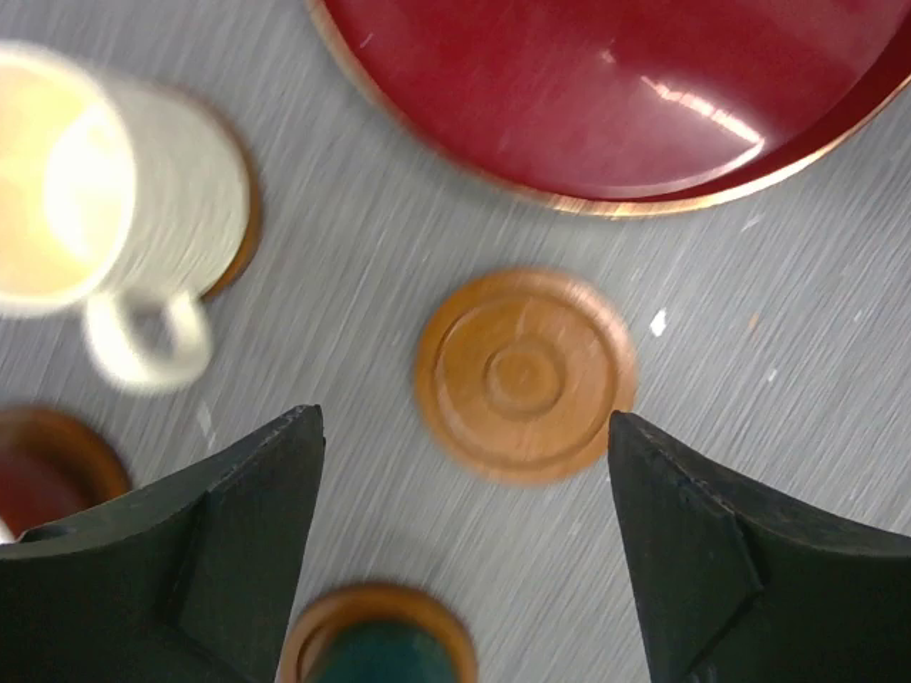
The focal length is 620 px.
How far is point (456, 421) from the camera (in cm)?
30.9
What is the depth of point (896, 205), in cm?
29.1
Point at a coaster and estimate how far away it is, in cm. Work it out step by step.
Pixel: (525, 366)
Edges: (416, 377), (635, 377)
Span in the image = 635 - 416 = 219 px
True span ~ 10.8 cm
Distance = focal length * true span / span in the image = 620 * 10.8 / 219 = 30.6 cm
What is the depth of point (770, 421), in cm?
31.2
